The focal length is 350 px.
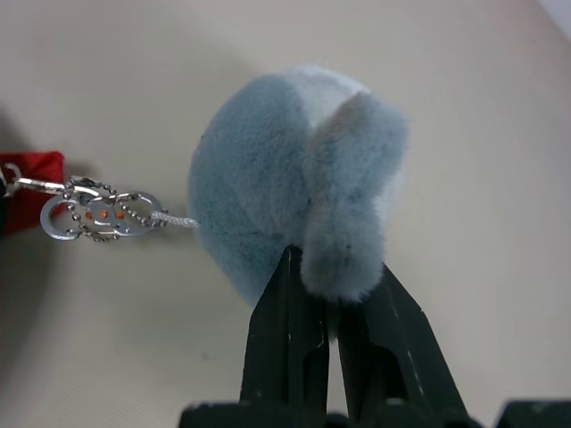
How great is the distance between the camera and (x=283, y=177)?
3.32 inches

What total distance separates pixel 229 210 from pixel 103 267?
0.056 meters

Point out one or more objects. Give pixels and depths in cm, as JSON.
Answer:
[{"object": "fluffy blue pompom", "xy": [294, 170], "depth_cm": 8.1}]

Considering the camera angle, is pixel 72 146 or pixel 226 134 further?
pixel 72 146

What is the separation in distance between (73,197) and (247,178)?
69mm

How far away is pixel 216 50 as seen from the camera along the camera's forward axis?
17.6 centimetres

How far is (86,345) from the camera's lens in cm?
11.3

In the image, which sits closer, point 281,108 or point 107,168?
point 281,108

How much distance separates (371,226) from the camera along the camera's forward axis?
6.5 cm

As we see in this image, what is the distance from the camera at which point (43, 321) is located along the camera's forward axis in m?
0.111

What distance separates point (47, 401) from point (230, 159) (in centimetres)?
9.3

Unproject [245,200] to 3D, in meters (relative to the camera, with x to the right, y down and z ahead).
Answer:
(-0.010, -0.003, 0.094)

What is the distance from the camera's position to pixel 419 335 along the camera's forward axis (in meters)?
0.064

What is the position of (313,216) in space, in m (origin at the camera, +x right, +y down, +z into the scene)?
(0.006, 0.001, 0.068)

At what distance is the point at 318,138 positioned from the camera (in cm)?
7.0

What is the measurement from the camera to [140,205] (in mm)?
131

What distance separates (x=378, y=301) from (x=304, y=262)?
0.61 inches

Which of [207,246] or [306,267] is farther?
[207,246]
